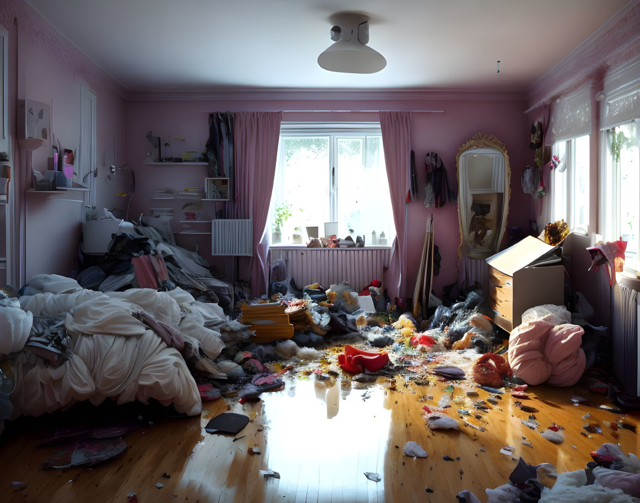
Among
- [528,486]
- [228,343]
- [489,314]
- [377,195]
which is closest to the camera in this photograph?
[528,486]

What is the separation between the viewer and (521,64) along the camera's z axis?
457cm

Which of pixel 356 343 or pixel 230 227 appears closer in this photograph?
pixel 356 343

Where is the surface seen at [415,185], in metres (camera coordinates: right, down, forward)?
(1.15, -0.79, 5.57)

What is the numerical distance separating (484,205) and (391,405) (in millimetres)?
3282

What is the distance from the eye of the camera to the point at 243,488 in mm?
2068

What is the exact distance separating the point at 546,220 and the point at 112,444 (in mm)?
4579

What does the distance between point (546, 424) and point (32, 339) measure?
118 inches

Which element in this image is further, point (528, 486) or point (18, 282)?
point (18, 282)

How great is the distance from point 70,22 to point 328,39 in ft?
6.76

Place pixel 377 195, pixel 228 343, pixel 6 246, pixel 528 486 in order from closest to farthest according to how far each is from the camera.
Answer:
1. pixel 528 486
2. pixel 6 246
3. pixel 228 343
4. pixel 377 195

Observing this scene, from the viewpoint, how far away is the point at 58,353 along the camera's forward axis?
8.37ft

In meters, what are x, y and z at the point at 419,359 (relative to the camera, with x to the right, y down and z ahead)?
(0.85, 0.93, 3.98)

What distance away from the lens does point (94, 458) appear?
2.27 metres

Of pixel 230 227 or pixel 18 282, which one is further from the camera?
pixel 230 227

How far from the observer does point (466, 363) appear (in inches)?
152

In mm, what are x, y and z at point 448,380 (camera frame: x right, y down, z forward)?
(966, 976, 3488)

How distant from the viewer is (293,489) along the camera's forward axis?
2066mm

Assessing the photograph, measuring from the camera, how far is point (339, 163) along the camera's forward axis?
5801 mm

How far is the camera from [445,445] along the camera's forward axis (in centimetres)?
246

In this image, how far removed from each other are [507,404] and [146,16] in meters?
3.82

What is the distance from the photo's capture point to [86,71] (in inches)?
175

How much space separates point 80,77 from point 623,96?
15.2 feet
